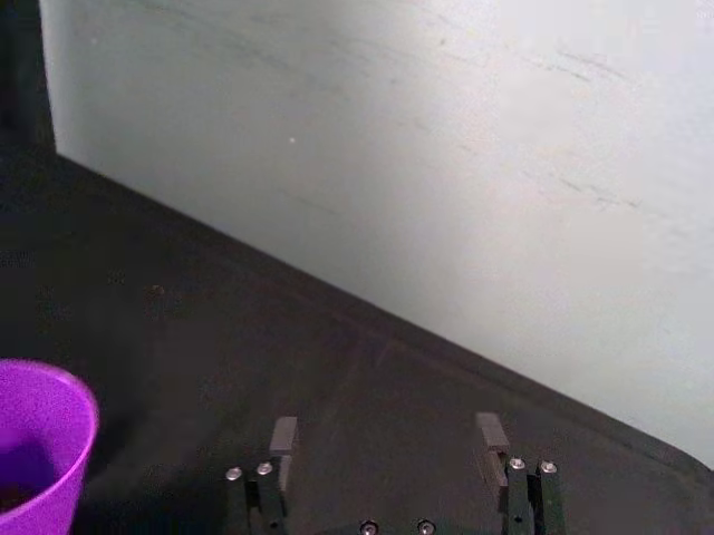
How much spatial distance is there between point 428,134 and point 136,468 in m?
0.550

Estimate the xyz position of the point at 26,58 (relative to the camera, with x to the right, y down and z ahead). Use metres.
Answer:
(-0.520, -0.331, 0.688)

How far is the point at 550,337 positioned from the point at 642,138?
0.313 metres

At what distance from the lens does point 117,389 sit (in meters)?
0.272

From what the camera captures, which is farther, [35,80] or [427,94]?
[35,80]

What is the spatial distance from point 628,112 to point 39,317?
655mm

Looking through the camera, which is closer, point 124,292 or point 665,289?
point 124,292

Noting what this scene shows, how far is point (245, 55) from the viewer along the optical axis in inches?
26.77

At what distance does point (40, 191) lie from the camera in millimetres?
415

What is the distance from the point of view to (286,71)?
670mm

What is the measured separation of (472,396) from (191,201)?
648mm

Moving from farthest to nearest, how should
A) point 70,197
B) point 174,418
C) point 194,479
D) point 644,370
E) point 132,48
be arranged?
point 132,48 → point 644,370 → point 70,197 → point 174,418 → point 194,479

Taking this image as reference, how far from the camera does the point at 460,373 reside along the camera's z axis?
377 millimetres

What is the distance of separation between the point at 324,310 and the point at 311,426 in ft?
0.409

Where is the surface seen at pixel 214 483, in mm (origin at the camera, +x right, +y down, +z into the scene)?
(-79, 120, 243)

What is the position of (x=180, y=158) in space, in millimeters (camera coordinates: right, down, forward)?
(-316, -197, 787)

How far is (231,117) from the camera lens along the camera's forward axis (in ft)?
2.377

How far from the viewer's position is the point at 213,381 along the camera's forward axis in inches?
11.63

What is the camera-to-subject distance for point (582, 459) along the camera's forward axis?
1.110 feet

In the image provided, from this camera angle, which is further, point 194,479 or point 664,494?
point 664,494

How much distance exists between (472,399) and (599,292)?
0.398m

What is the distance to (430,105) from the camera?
622 millimetres

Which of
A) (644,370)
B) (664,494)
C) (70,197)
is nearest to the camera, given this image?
(664,494)
